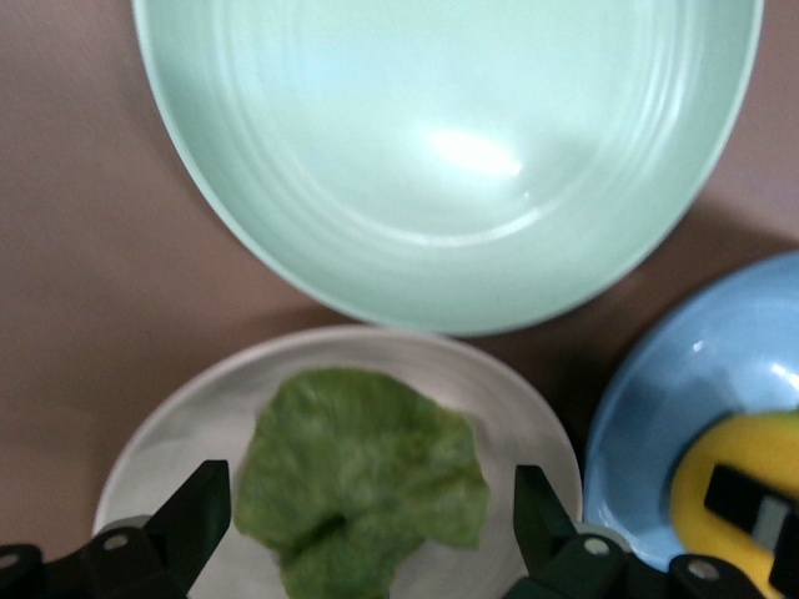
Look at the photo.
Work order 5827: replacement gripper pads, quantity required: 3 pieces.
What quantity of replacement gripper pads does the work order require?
The work order requires 3 pieces.
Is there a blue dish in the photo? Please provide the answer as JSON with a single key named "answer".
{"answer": "yes"}
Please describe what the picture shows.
The picture shows several round dishes on a brownish surface, one holding a leafy green item and another holding a yellow object, with black gripper parts visible along the lower edge.
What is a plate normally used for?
A plate is normally used for serving or holding food.
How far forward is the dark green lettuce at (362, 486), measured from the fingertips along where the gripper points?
1.8 centimetres
